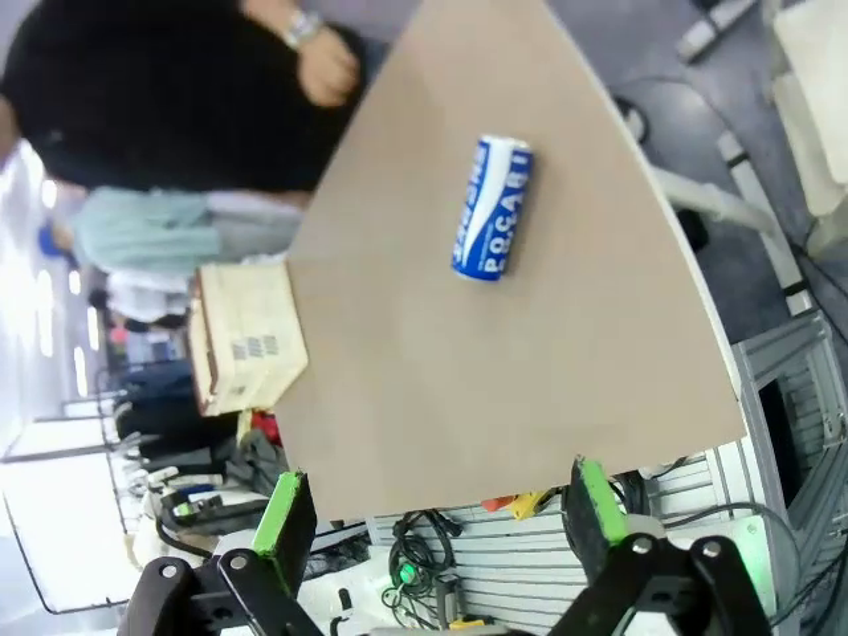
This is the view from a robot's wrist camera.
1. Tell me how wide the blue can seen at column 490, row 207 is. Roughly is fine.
~5 centimetres.
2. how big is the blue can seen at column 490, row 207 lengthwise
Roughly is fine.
~14 centimetres.
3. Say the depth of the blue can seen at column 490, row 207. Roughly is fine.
~44 centimetres.
